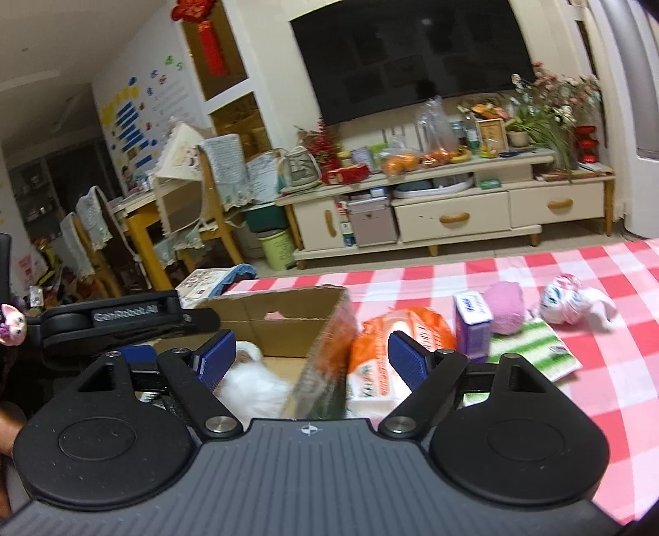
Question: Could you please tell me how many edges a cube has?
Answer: Twelve edges.

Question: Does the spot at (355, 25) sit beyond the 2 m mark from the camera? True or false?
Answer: false

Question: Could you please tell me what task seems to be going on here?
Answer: A gripper appears to be working at a table of household items, possibly moving them into or out of an open cardboard box.

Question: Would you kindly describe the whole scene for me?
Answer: A dark gripper with blue-tipped fingers is in front of a table with a pink and white checked cloth, which holds an open cardboard box, an orange and white package, a small purple and white box and some soft-looking items. Behind it is a living area with a large dark television on the wall above a cream cabinet covered in assorted objects and flowers. Chairs and a wall with colourful decorations are visible on the left.

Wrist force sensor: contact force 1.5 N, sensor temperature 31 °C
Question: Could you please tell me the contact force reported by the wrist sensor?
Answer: The reported contact force is 1.5 N.

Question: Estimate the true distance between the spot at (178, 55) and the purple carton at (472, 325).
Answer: Straight-line distance, the spot at (178, 55) to the purple carton at (472, 325): 2.42 m.

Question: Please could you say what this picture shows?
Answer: The picture shows a black and grey gripper facing a checked tablecloth with a cardboard box and several packages on it, in a furnished living room.

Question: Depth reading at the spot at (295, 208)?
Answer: The depth of the spot at (295, 208) is 1.60 m.

